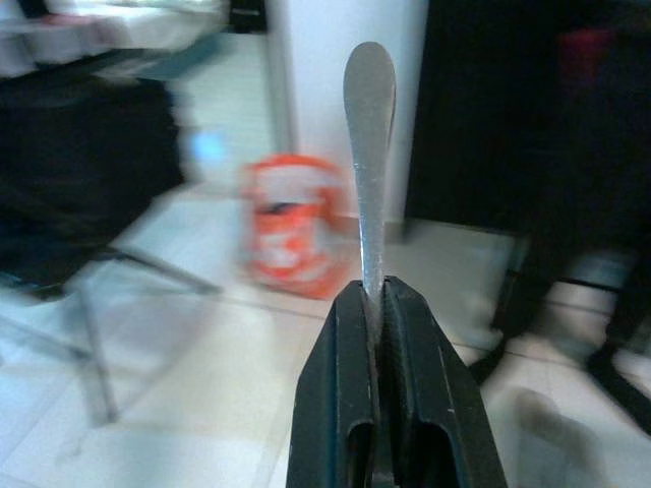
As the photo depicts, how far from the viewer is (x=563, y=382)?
897 millimetres

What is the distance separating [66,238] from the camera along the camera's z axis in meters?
0.818

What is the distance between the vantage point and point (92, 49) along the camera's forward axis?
33.08 inches

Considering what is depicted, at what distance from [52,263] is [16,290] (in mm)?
81

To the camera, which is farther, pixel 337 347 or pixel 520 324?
pixel 520 324

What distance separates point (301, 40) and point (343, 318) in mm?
994

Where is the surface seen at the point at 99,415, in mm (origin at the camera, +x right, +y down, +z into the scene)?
(-499, 384, 895)

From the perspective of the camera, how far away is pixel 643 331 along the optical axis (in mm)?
849

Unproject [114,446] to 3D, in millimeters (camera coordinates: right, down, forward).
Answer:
(-439, 427, 845)

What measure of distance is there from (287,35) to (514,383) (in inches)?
37.26

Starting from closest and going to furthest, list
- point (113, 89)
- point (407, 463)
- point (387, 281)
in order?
point (407, 463)
point (387, 281)
point (113, 89)

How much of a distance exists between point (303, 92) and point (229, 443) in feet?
2.717

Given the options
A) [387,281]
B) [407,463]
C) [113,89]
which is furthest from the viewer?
[113,89]

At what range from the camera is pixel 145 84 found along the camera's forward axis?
2.835ft

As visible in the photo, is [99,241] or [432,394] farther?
[99,241]

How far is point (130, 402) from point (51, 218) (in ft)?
1.427

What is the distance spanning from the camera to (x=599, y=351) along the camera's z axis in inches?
35.66

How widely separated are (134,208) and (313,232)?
1.395 feet

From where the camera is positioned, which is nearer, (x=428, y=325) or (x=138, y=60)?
(x=428, y=325)

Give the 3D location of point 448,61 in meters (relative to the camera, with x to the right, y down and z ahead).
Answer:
(0.261, -0.383, 0.872)

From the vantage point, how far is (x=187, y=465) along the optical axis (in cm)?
81.2

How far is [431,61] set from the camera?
88.3cm

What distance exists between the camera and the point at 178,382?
0.944m
